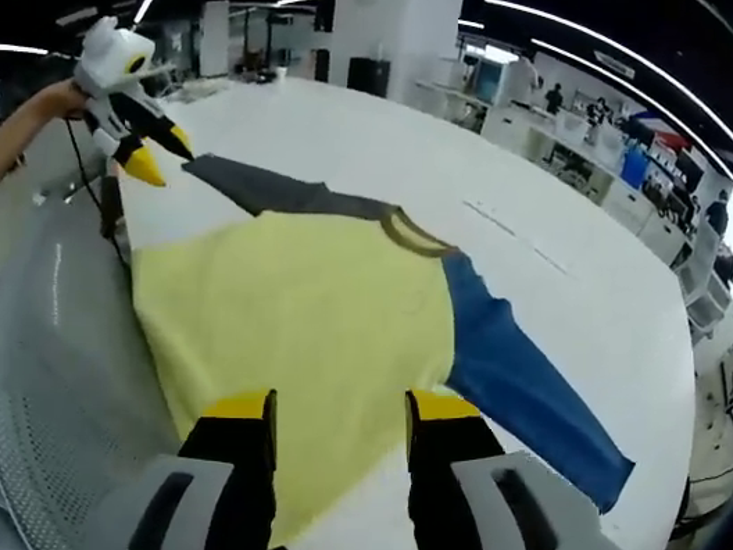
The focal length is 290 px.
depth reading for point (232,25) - 411 centimetres
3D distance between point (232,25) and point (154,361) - 718 centimetres
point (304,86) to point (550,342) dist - 153 centimetres
